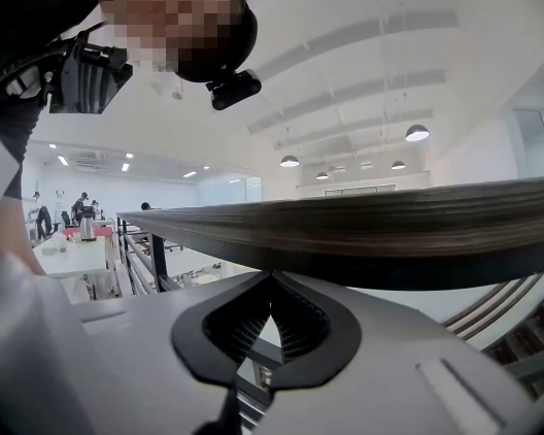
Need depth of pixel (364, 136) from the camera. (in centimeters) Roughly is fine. About 392 cm
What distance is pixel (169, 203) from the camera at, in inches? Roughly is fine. About 238 in
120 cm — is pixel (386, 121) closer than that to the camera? No
